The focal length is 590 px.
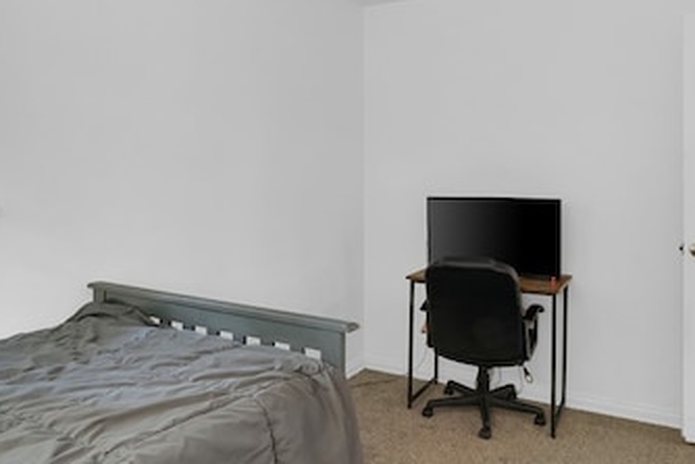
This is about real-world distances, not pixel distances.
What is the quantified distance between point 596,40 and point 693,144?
2.60 ft

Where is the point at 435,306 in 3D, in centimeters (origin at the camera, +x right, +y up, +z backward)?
(45, -37, -308)

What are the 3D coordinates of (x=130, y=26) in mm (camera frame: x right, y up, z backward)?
(-906, 861, -2355)

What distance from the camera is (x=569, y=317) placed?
3.49m

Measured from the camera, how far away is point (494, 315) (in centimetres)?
296

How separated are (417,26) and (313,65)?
809 millimetres

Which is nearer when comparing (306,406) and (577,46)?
(306,406)

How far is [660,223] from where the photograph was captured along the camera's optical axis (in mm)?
3209

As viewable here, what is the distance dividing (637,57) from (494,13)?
868mm

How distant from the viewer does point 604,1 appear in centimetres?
322

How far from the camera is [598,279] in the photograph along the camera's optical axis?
3391 millimetres

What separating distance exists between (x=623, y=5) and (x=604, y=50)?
0.26 m

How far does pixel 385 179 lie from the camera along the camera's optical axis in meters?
3.99

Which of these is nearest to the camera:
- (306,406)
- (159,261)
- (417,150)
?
(306,406)

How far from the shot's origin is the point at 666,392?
3.27 m

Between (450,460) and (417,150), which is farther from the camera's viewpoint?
(417,150)

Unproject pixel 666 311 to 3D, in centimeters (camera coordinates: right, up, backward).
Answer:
(172, -41, -324)

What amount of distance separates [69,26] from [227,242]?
4.09 ft

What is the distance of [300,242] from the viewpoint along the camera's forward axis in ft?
11.4

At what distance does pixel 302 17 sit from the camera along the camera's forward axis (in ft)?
11.1

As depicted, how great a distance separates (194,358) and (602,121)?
2.64m

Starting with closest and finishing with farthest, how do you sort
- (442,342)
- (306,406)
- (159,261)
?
(306,406)
(159,261)
(442,342)
